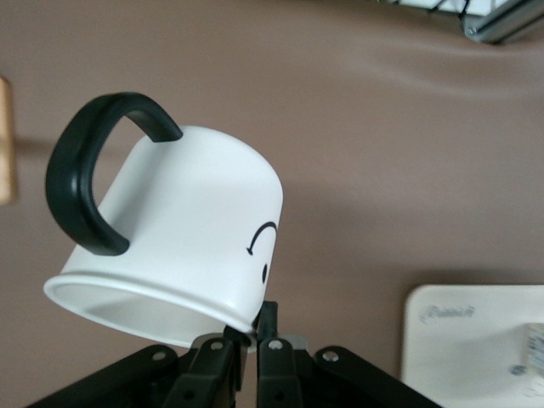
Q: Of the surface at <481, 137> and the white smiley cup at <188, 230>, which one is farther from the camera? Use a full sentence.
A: Comparing the white smiley cup at <188, 230> with the surface at <481, 137>, the object at greater depth is the surface at <481, 137>.
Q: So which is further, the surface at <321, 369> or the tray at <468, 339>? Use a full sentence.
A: Comparing the tray at <468, 339> and the surface at <321, 369>, the more distant object is the tray at <468, 339>.
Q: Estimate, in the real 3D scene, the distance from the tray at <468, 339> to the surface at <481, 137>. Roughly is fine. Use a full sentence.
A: As the crow flies, the tray at <468, 339> to the surface at <481, 137> is 316 millimetres.
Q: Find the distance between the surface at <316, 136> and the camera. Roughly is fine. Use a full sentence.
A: Looking through the camera, the surface at <316, 136> is about 470 millimetres away.
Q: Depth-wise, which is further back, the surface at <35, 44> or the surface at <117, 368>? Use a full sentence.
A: Seen from the camera, of the surface at <35, 44> and the surface at <117, 368> the further one is the surface at <35, 44>.
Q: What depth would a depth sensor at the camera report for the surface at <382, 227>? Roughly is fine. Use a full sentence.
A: The estimated depth of the surface at <382, 227> from the camera is 487 millimetres.
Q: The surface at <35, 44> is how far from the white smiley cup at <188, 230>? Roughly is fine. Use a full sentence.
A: The Euclidean distance from the white smiley cup at <188, 230> to the surface at <35, 44> measures 454 millimetres.
